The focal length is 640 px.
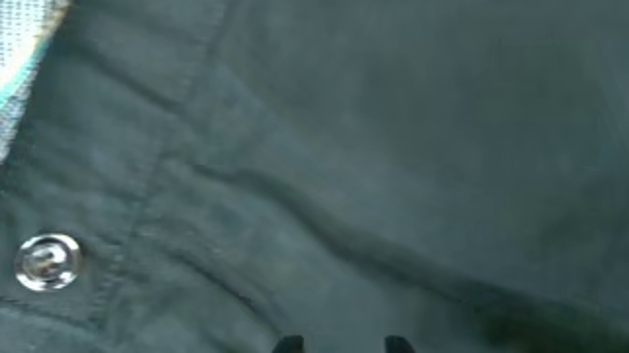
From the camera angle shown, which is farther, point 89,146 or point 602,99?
point 602,99

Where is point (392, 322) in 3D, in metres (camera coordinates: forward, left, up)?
(0.203, -0.025, -0.046)

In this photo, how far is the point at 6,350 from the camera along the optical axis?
0.611ft

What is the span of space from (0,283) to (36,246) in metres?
0.014

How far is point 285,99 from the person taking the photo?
18.8 centimetres

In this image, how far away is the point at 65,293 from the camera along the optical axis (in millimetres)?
187

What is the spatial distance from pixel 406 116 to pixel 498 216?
0.045 meters

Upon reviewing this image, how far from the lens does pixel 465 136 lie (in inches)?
7.79

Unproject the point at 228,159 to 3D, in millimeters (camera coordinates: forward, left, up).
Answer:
(188, 25, 5)

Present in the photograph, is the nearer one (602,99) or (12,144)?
(12,144)

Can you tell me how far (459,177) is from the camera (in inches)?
7.85

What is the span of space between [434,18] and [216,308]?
0.359ft

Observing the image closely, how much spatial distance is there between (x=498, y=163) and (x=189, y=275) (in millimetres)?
102

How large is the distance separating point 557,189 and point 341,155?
0.073 metres

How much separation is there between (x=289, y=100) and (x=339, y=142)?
0.020 metres

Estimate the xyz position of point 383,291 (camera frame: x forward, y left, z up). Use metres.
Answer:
(0.201, -0.022, -0.036)

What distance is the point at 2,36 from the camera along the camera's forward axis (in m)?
0.175

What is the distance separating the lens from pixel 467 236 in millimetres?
202

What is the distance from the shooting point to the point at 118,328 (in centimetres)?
19.0

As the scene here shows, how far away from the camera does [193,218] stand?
0.620 feet
